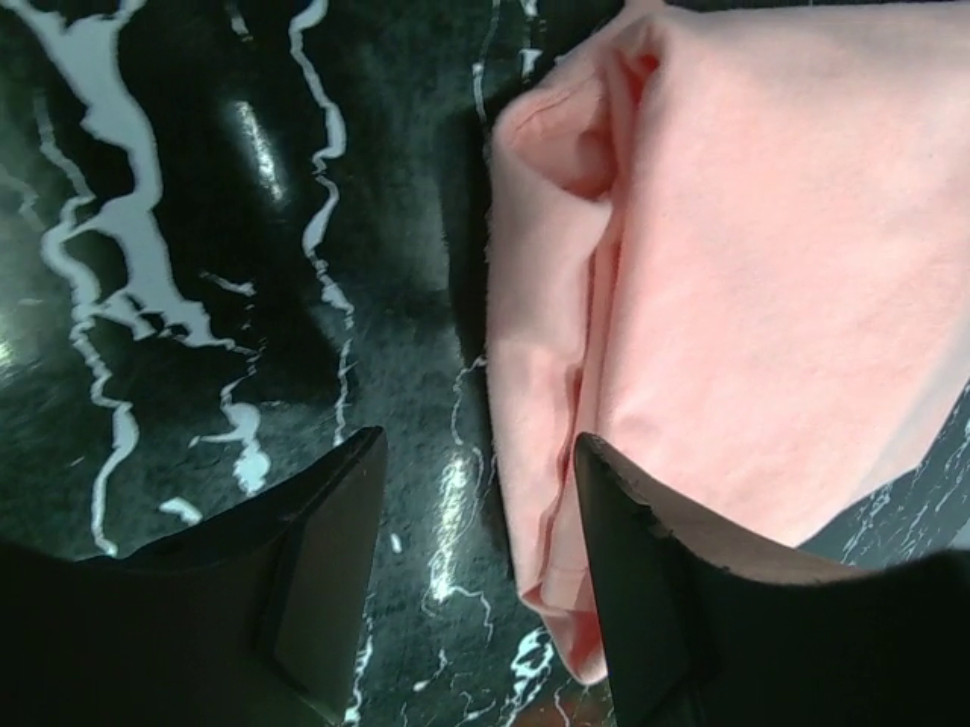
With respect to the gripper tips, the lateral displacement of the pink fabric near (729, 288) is 0.068 m to the right.
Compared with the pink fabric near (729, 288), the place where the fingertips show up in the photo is lower.
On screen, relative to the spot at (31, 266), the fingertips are lower.
